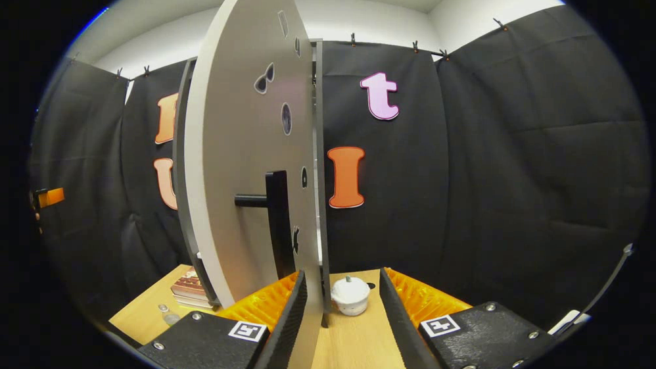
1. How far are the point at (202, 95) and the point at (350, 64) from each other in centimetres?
101.3 centimeters
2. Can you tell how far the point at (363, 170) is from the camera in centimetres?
93.5 centimeters
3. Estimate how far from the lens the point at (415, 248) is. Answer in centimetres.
100.0 centimeters
